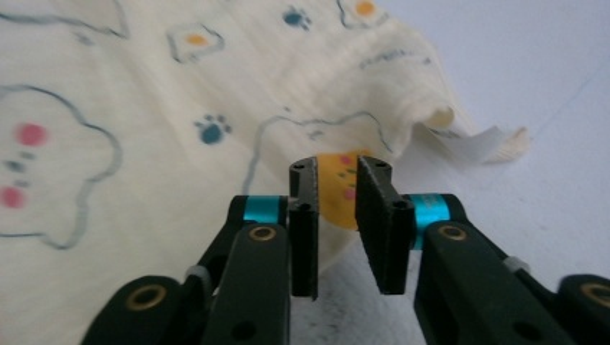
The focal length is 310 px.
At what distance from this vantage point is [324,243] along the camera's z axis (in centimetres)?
10.2

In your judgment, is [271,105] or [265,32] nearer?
[271,105]

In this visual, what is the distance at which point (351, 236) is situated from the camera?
0.102m

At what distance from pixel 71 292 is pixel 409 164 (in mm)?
128

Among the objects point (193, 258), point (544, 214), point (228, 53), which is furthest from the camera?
point (228, 53)

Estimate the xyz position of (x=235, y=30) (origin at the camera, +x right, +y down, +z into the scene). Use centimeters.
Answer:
(-3.3, -7.0, 15.2)

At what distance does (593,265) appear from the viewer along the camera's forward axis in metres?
0.113

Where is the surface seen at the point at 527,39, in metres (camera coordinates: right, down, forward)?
(0.115, -0.069, 0.159)

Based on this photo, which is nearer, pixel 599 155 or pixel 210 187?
pixel 210 187

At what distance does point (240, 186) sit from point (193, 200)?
17 mm

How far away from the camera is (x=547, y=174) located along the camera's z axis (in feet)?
0.422

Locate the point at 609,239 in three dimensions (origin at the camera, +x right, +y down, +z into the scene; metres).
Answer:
(0.115, 0.025, 0.117)

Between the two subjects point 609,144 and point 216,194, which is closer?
point 216,194

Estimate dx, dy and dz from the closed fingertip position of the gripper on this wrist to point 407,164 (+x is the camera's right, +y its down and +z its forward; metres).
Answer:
(0.035, -0.012, 0.020)

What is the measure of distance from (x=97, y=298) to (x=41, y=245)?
0.090 feet

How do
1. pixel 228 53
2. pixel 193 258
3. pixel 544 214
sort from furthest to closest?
pixel 228 53, pixel 544 214, pixel 193 258

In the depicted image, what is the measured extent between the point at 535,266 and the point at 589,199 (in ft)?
0.126

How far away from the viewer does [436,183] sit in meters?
0.128

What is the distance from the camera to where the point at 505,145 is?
0.432 ft

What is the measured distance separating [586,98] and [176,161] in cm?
18.3

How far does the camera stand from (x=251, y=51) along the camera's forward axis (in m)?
0.145

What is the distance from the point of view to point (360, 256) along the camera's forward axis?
0.341 ft

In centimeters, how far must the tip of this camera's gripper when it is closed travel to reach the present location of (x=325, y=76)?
5.5

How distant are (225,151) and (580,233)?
0.138 metres

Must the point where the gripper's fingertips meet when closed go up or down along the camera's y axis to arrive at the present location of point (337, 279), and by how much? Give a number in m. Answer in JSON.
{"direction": "down", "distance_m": 0.030}

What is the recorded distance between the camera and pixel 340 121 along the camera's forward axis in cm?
12.0

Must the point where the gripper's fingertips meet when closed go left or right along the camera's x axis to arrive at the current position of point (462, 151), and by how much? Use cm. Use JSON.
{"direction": "right", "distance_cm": 5.7}
